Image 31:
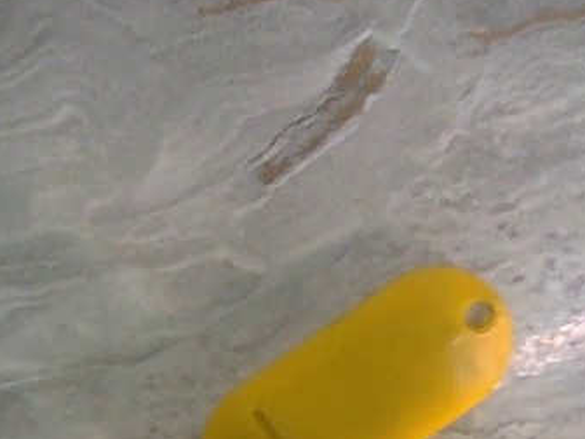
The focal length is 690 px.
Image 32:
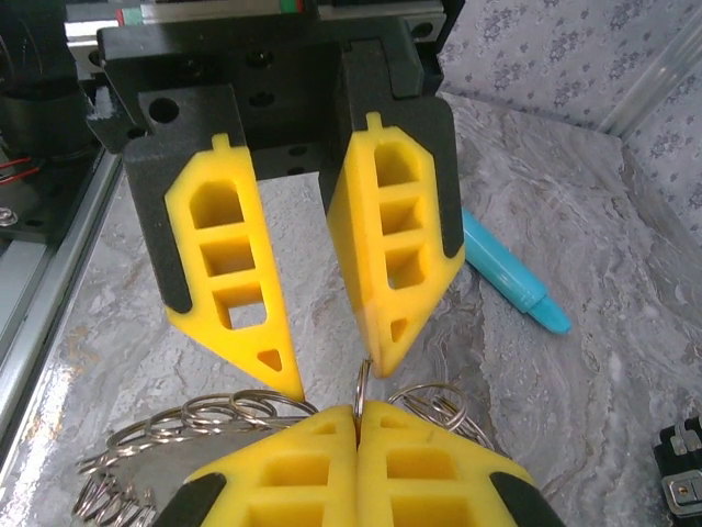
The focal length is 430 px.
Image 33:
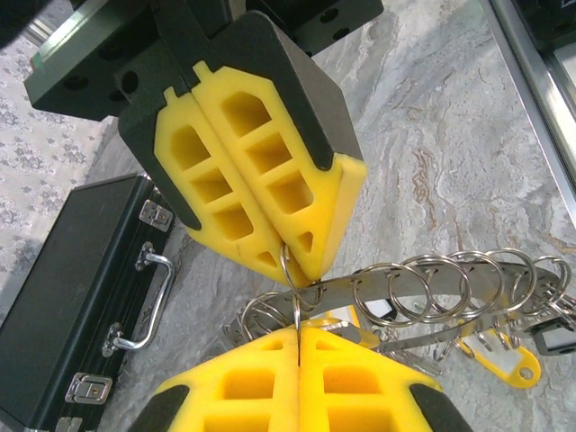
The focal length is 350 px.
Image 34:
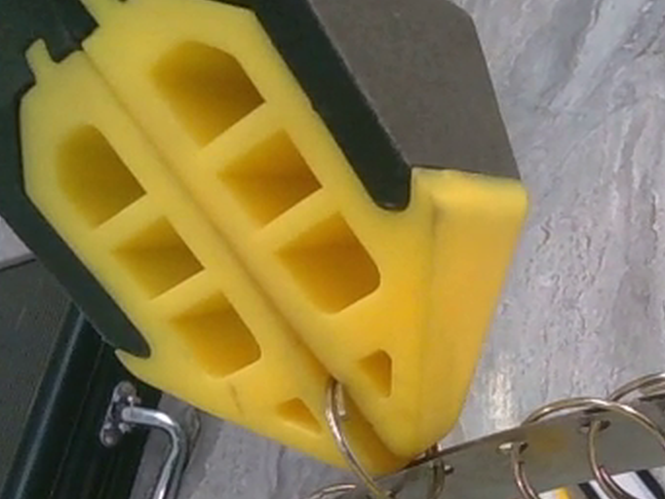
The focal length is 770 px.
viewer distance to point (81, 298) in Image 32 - 0.287 metres
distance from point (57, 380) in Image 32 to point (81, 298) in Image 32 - 0.058 metres
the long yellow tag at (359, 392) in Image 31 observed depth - 0.091 metres
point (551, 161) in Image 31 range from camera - 0.095 metres
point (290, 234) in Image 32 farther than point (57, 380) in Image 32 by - 0.123 metres
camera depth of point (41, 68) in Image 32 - 0.268 metres
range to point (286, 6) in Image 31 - 0.090 metres
